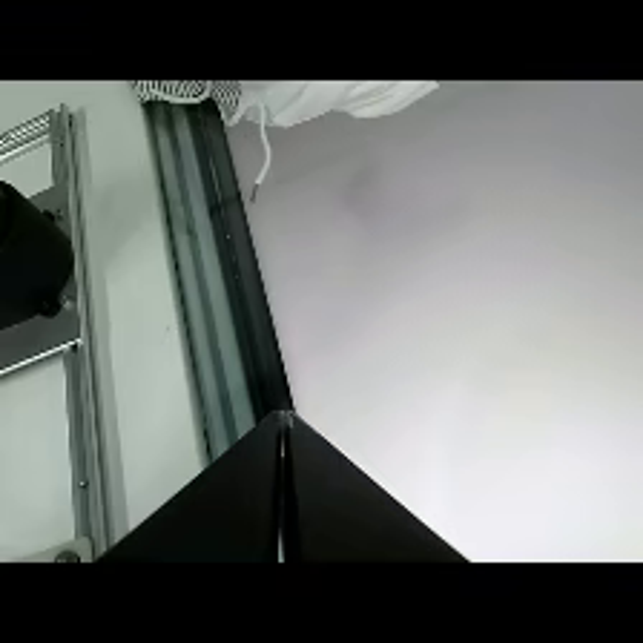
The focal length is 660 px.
**Question:** Seen from the camera, which is farther off, the spot at column 96, row 162 or the spot at column 460, row 446?
**Answer:** the spot at column 96, row 162

**Question:** Distance of the spot at column 552, row 285 from the lens? Measure in centimetres.
**Answer:** about 44.6 centimetres

**Question:** Looking at this photo, is the spot at column 423, row 190 or the spot at column 489, row 400 farther from where the picture was taken?
**Answer:** the spot at column 423, row 190

**Question:** Is the spot at column 133, row 518 more than 30 centimetres from where the picture was taken?
**Answer:** yes

**Question:** Please tell me the depth of the spot at column 35, row 383 as seen from the camera. Measure in centimetres.
**Answer:** about 57.6 centimetres

**Question:** In the actual world, the spot at column 489, row 400 is how far from the spot at column 423, row 190? Measure in centimetres.
**Answer:** about 18.5 centimetres

